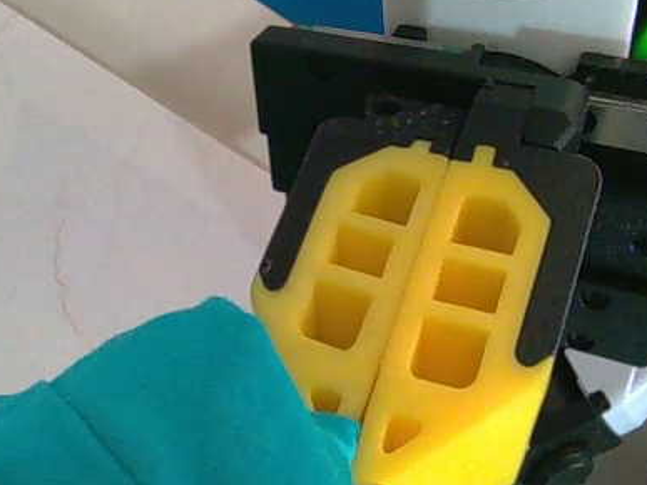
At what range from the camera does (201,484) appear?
62 mm

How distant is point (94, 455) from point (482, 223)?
0.239 ft

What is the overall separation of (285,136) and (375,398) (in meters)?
0.075

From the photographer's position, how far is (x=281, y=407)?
2.64 inches

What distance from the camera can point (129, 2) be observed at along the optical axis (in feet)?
2.212

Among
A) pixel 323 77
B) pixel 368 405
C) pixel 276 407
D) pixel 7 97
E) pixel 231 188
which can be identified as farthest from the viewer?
pixel 231 188

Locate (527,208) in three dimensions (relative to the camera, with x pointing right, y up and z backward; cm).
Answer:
(3.4, 0.6, -10.9)

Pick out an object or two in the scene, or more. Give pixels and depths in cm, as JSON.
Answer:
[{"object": "t-shirt", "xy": [124, 457], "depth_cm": 6.8}]

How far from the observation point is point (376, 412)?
0.097 metres

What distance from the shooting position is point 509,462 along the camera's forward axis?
0.104 m

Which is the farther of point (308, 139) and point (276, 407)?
point (308, 139)

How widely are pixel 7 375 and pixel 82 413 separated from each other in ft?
1.155

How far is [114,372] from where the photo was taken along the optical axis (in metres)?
0.077

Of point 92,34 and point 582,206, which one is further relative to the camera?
point 92,34

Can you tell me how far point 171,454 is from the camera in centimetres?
6.5

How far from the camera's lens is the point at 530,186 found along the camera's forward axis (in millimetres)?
112

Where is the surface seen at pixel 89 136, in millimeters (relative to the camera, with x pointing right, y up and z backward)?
(-205, 93, -579)

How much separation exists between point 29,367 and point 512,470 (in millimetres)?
361
